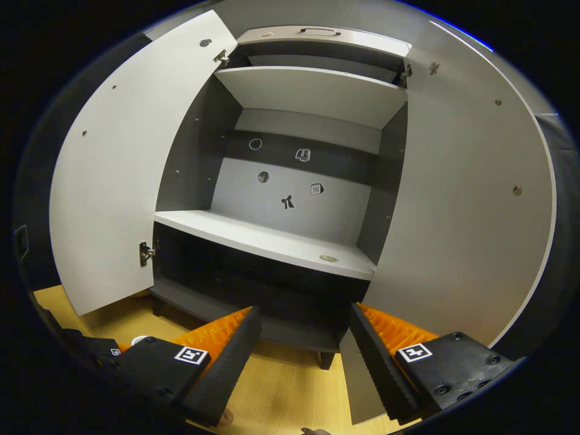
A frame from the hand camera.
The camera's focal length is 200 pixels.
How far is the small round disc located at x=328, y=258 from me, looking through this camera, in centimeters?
34.1 centimeters
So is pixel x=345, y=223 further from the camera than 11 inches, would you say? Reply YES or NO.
YES
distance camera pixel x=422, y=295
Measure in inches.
6.2 inches
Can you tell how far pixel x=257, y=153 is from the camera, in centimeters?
55.5 centimeters
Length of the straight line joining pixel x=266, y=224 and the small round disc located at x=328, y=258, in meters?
0.265 meters
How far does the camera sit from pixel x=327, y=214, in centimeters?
53.5 centimeters
